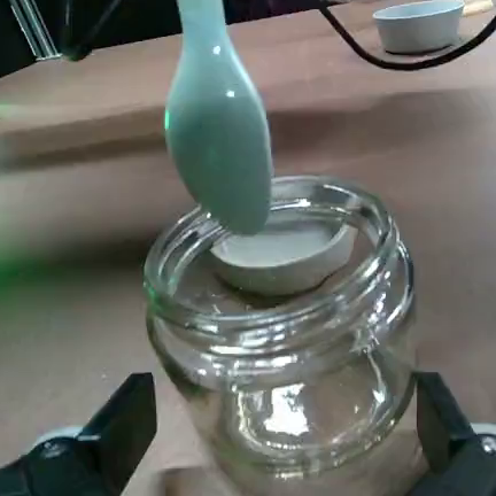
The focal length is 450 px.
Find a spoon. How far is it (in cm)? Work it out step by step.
Location: (222, 116)
Edges: (168, 93), (254, 86)
Apparent size = sqrt((254 - 168)^2 + (93 - 86)^2) = 86 px
Real size ≈ 3.0 cm
Depth = focal length * real size / apparent size = 450 * 3.0 / 86 = 15.7 cm
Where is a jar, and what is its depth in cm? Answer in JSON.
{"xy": [289, 404], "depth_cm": 13.6}
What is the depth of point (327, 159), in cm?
33.9
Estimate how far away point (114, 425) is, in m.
0.111
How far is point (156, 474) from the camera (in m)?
0.147
